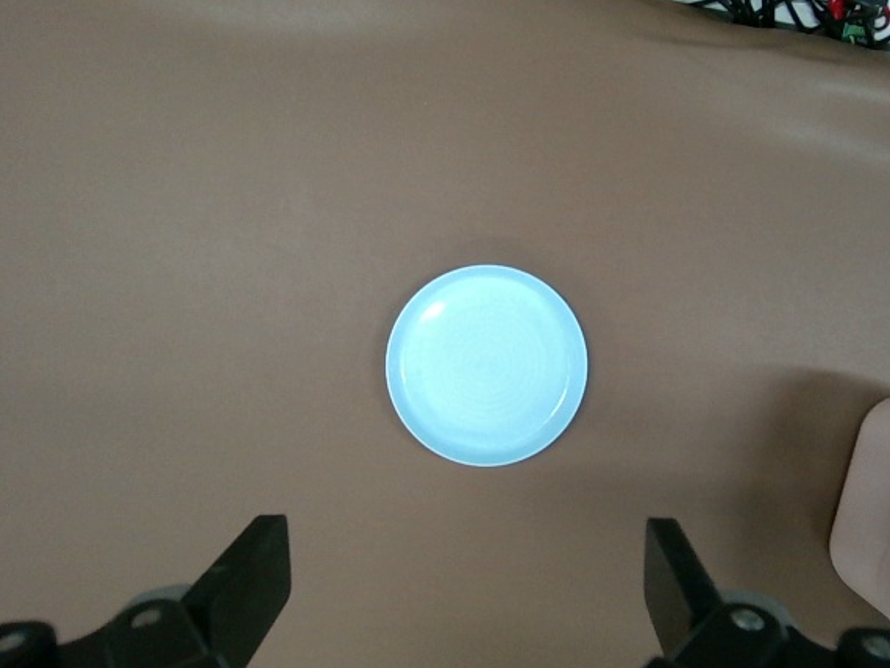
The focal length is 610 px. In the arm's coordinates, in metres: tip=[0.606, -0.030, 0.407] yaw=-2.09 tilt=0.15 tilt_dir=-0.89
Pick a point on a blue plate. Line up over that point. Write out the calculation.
Blue plate: at (487, 365)
Where the gripper would land: (472, 412)
Error right in the picture ≈ 0.016 m
Error up in the picture ≈ 0.043 m
Picture right, in the arm's axes = (cos(yaw), sin(yaw)) = (cos(-2.09), sin(-2.09)) = (-0.496, -0.868)
Picture up, in the arm's axes = (-sin(yaw), cos(yaw)) = (0.868, -0.496)
Move = error right × picture right + error up × picture up = 0.016 × (-0.496, -0.868) + 0.043 × (0.868, -0.496) = (0.029, -0.035) m
Goal = tip + move = (0.606, -0.030) + (0.029, -0.035) = (0.635, -0.065) m
Length of the move = √(0.029² + (-0.035)²) = 0.045 m
Lined up before moving (within 0.02 m)? 0.045 ≥ 0.02, so no
